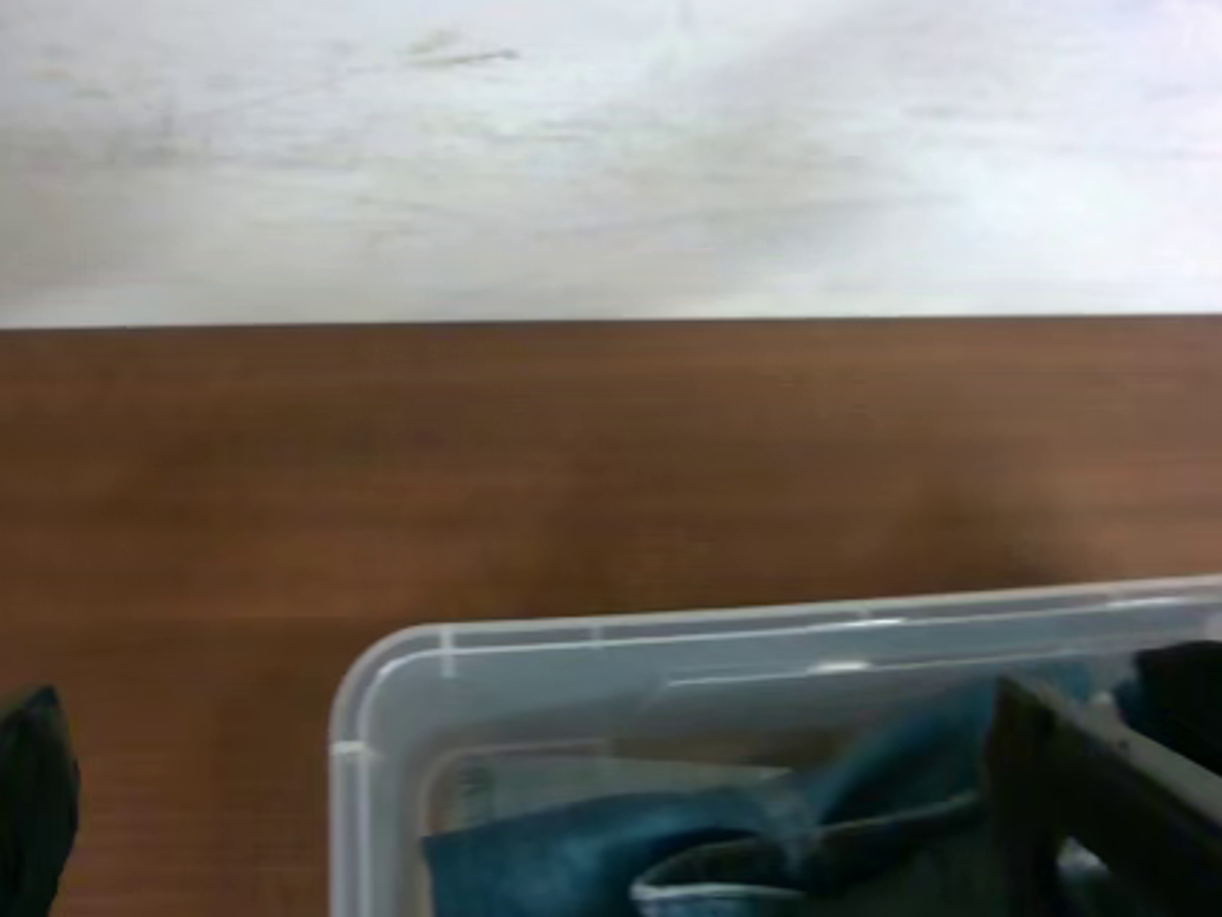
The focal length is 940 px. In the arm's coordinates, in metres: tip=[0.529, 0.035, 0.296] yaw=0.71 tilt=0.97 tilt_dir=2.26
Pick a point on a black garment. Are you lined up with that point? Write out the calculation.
Black garment: at (1217, 705)
Going straight down, the gripper lands at: (494, 858)
Gap right in the image: about 0.221 m
Gap up in the image: about 0.044 m
Image right, in the arm's axes = (cos(yaw), sin(yaw)) = (cos(0.71), sin(0.71)) = (0.758, 0.652)
Image up, in the arm's axes = (-sin(yaw), cos(yaw)) = (-0.652, 0.758)
Move = gap right * image right + gap up * image up = 0.221 * (0.758, 0.652) + 0.044 * (-0.652, 0.758) = (0.139, 0.177) m
New position = tip + move = (0.529, 0.035) + (0.139, 0.177) = (0.668, 0.212) m
Length of the move = sqrt(0.139^2 + 0.177^2) = 0.225 m
Lined up (within 0.02 m)? 0.225 >= 0.02, so no
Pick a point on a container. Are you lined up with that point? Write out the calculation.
Container: at (566, 684)
Going straight down, the gripper lands at: (494, 858)
Gap right in the image: about 0.020 m
Gap up in the image: about 0.048 m
Image right, in the arm's axes = (cos(yaw), sin(yaw)) = (cos(0.71), sin(0.71)) = (0.758, 0.652)
Image up, in the arm's axes = (-sin(yaw), cos(yaw)) = (-0.652, 0.758)
Move = gap right * image right + gap up * image up = 0.020 * (0.758, 0.652) + 0.048 * (-0.652, 0.758) = (-0.016, 0.049) m
New position = tip + move = (0.529, 0.035) + (-0.016, 0.049) = (0.513, 0.084) m
Length of the move = sqrt((-0.016)^2 + 0.049^2) = 0.052 m
Lined up (within 0.02 m)? 0.052 >= 0.02, so no
